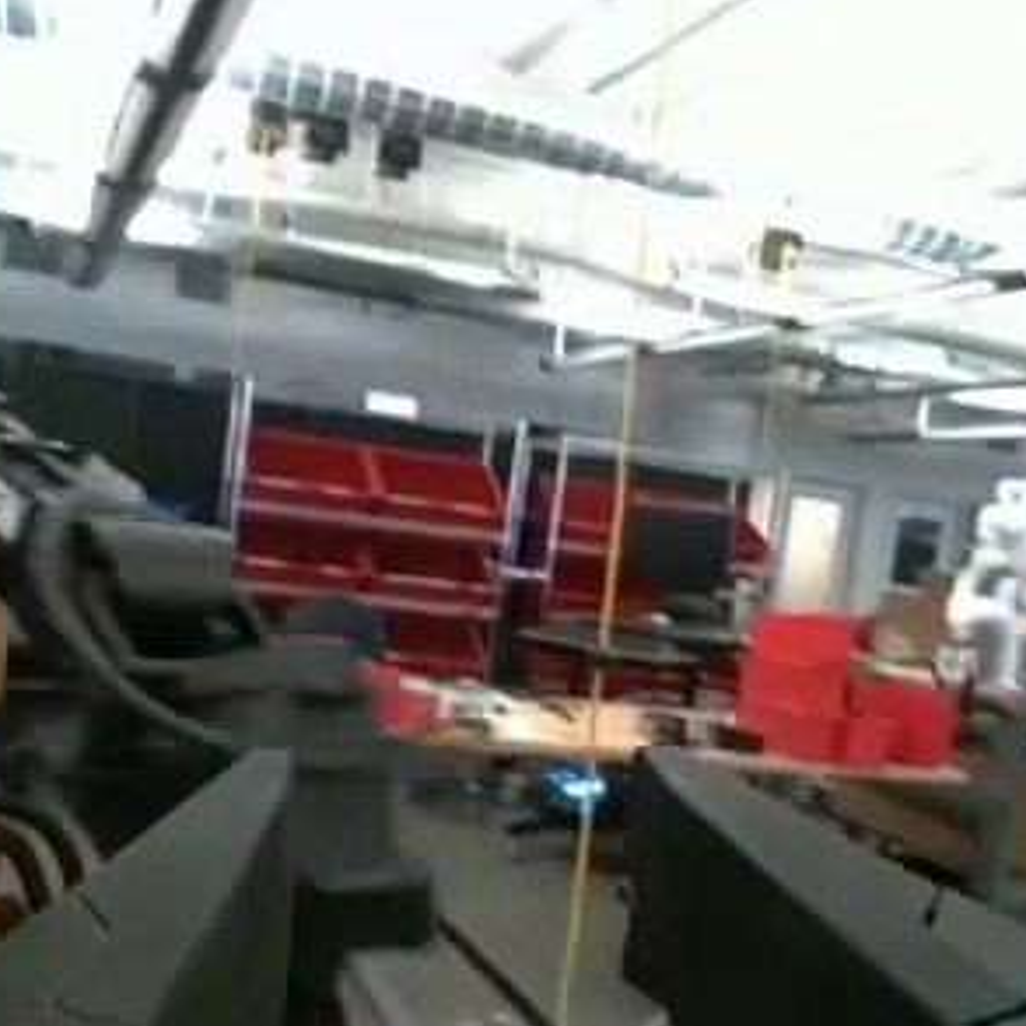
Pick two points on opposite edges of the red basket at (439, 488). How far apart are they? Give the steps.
True size ≈ 54.1 cm
Opposite edges: (375, 476), (502, 499)
Apparent size = sqrt((502 - 375)^2 + (499 - 476)^2) = 129 px
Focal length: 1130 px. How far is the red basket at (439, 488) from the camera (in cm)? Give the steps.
Distance = focal length * true size / apparent size = 1130 * 54.1 / 129 = 473.9 cm
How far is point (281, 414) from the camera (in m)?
4.576
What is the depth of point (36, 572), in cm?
39.2
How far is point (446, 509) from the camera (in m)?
4.625
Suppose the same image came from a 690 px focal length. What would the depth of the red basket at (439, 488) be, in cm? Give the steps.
Distance = focal length * true size / apparent size = 690 * 54.1 / 129 = 289.4 cm
